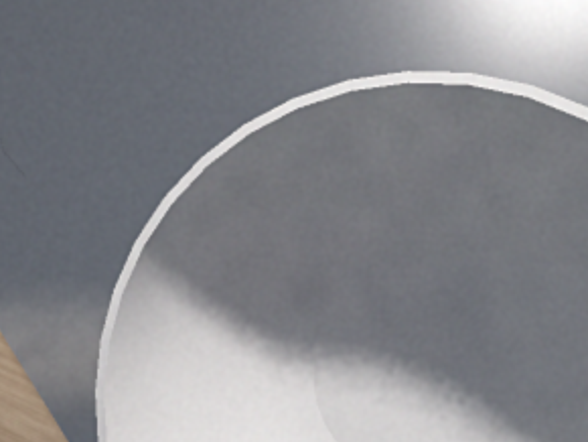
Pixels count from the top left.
> depth from camera for the bowl at x=455, y=363
(Unit: millimeters)
About 190mm.
> Does pixel x=524, y=19 lie beyond 500mm of the camera?
No.
> Say how far the bowl at x=455, y=363 is from pixel x=134, y=104. (Unit: millimeters)
About 173mm.
> Compare the depth of pixel x=400, y=53 and pixel x=570, y=258; which is closer to the camera?
Pixel x=570, y=258.
